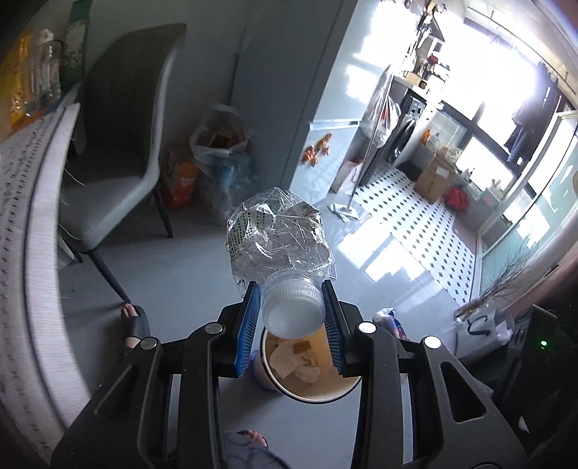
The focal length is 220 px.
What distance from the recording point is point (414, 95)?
3.771 feet

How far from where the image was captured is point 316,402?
33.1 cm

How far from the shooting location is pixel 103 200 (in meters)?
0.464

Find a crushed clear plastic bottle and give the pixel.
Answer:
[276, 239]

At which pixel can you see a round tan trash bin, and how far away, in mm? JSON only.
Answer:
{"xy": [310, 391], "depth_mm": 455}

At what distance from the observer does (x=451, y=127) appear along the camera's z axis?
194.0 centimetres

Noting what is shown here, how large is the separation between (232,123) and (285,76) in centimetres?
36.7

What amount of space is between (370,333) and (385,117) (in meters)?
1.431

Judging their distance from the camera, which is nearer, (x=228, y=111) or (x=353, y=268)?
(x=228, y=111)

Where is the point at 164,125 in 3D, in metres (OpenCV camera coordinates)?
(-0.596, -0.511, 0.864)

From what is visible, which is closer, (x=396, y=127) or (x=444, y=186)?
(x=396, y=127)

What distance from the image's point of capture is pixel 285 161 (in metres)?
0.936

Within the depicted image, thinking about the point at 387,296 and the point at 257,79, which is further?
the point at 387,296

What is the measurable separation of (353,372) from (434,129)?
9.900ft

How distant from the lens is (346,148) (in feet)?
3.709

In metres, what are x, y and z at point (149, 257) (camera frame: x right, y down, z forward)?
(-0.613, 0.114, 0.845)

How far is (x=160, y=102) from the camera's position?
452 mm

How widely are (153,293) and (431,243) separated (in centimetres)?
186.9

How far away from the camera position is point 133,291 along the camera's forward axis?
0.725 metres
